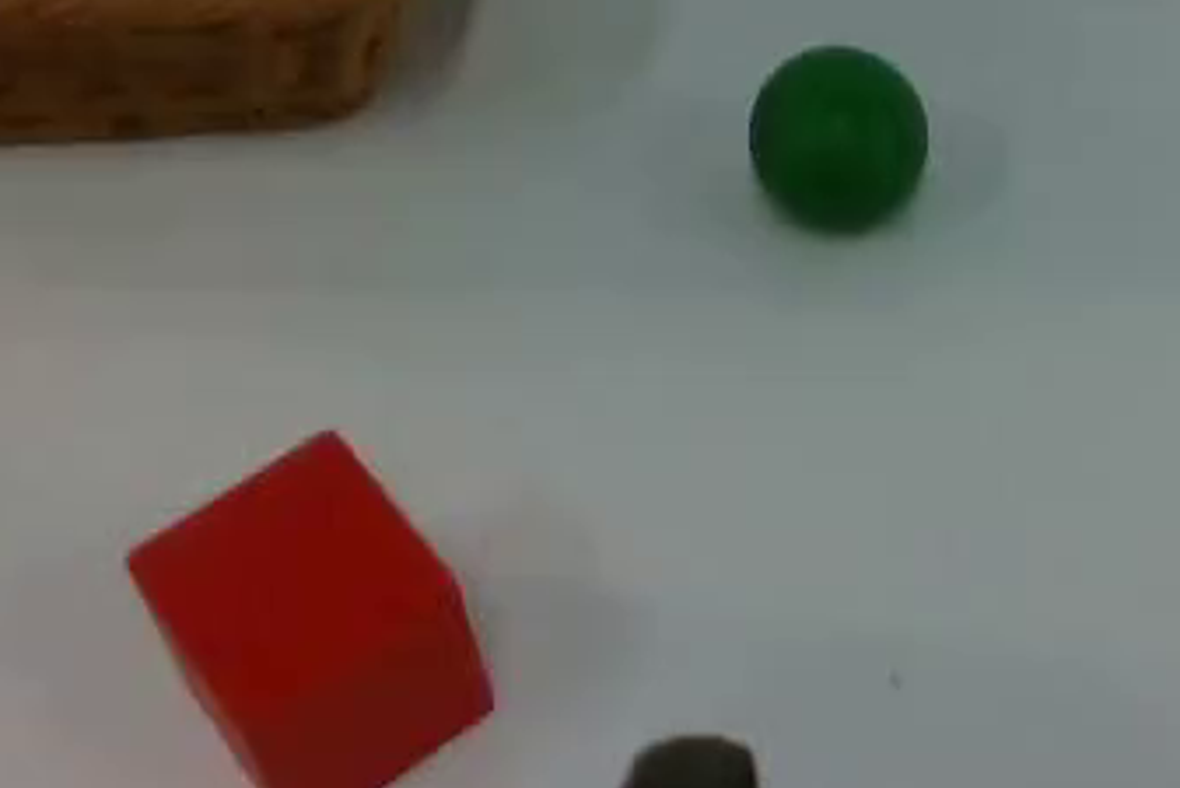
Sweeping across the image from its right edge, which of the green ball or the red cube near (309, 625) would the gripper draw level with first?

the green ball

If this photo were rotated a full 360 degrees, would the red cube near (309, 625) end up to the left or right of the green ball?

left

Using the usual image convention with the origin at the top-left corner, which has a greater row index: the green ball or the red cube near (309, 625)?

the red cube

